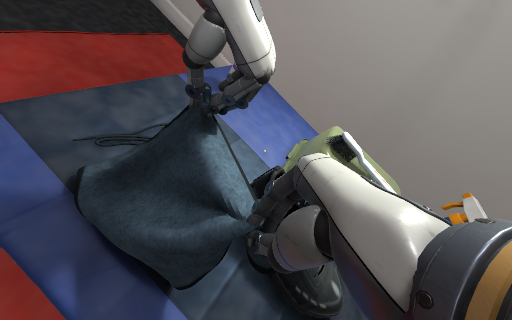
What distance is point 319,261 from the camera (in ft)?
0.31

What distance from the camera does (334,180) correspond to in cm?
10.0

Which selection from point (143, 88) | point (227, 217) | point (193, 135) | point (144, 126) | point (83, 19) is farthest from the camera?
point (83, 19)

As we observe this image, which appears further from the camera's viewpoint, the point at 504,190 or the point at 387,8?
the point at 504,190

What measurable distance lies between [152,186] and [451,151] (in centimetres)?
121.8

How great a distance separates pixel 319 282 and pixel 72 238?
344 mm

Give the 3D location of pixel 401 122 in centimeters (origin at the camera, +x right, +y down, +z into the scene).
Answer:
(70.4, -18.2, 93.8)

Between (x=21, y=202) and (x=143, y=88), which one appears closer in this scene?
(x=21, y=202)

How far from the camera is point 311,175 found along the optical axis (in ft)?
0.38

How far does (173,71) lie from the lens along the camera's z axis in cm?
107.4

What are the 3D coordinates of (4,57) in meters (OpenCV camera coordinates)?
(-0.863, -0.352, 0.665)

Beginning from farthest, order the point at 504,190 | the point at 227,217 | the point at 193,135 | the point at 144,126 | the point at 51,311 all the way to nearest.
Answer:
the point at 504,190
the point at 51,311
the point at 144,126
the point at 193,135
the point at 227,217

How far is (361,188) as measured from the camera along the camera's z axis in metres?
0.09

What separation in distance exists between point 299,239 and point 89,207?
260 millimetres

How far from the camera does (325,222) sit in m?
0.09

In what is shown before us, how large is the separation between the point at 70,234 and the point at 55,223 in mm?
21

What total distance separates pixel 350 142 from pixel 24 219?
0.52 meters

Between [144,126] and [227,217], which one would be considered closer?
[227,217]

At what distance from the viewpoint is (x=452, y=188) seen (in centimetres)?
95.6

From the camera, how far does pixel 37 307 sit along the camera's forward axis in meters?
0.43

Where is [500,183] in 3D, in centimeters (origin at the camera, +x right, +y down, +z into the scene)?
(108.0, 10.4, 85.6)

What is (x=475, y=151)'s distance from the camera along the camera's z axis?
84.9 centimetres

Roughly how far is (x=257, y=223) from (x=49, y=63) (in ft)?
3.44
